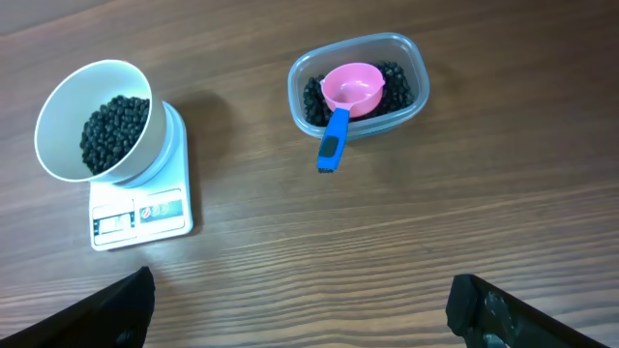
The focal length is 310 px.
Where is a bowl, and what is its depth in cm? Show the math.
Location: (108, 77)
Edges: (37, 121), (164, 121)
Span in the image = 164 − 37 = 127 px
Physical span ≈ 16.8 cm
Depth = focal length × physical span / span in the image = 310 × 16.8 / 127 = 41.0 cm
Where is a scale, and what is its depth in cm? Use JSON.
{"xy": [140, 207], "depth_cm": 43.4}
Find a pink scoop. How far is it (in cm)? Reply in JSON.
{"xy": [351, 85], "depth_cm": 41.2}
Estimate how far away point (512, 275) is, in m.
0.346
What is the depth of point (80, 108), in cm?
44.3
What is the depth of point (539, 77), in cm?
40.2
